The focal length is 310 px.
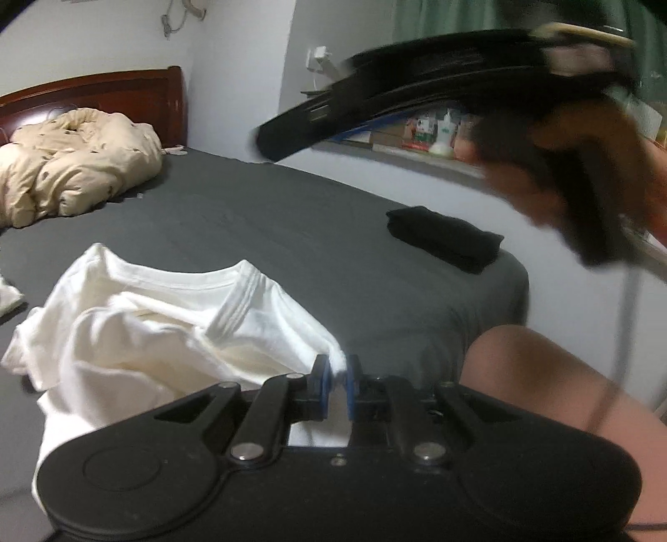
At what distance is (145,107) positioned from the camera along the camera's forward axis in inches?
55.75

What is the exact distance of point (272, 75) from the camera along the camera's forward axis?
1030 mm

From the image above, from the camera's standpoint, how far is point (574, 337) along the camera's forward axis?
1.864ft

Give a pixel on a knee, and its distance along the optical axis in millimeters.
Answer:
(540, 371), 243 millimeters

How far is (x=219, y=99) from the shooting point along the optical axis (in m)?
1.351

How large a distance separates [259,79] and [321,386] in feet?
4.618

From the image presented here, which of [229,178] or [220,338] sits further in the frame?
[229,178]

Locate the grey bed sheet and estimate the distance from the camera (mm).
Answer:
[299,238], 532 mm

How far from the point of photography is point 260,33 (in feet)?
3.324

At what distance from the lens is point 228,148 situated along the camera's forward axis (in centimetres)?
138.7

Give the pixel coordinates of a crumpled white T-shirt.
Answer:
[137, 329]

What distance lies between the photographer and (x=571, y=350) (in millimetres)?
577

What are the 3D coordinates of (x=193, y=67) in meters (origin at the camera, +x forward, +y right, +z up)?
(1.518, -0.985, 1.480)

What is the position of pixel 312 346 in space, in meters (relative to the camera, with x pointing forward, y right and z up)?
(0.154, -0.014, -0.030)

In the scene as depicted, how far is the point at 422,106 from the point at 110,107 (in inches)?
82.60

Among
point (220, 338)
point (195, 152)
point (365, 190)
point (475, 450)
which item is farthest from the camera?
point (195, 152)

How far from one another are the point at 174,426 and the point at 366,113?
0.122 m

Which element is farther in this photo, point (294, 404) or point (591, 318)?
point (591, 318)

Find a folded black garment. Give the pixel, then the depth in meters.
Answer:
(446, 240), 0.539 meters

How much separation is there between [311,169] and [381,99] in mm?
985

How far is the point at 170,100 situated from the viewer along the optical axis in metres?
1.505
